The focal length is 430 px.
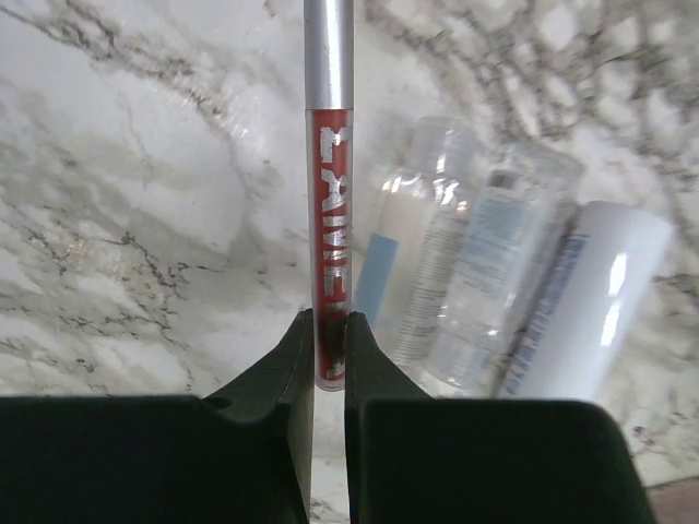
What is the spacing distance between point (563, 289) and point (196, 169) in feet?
0.617

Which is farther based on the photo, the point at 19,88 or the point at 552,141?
the point at 552,141

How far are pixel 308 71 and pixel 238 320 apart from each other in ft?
0.411

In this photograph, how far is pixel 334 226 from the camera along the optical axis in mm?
126

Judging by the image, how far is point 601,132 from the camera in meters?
0.236

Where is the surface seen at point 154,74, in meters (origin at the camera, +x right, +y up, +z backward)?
(-0.081, 0.078, -0.172)

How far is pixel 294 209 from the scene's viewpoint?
0.198 m

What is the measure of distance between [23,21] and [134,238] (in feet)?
0.287

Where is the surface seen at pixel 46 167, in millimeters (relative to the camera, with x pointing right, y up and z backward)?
(-122, 40, -168)

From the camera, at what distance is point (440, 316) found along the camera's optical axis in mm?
207

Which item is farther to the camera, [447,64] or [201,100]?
[447,64]

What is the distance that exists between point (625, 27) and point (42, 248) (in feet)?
0.995

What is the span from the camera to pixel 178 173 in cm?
18.2

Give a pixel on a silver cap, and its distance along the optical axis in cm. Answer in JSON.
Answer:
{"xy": [329, 55], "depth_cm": 10.9}

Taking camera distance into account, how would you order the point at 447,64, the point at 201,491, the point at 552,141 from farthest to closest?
the point at 552,141, the point at 447,64, the point at 201,491

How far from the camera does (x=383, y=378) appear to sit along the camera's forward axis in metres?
0.088

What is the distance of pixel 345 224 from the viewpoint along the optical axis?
0.419ft

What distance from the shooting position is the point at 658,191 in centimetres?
25.5
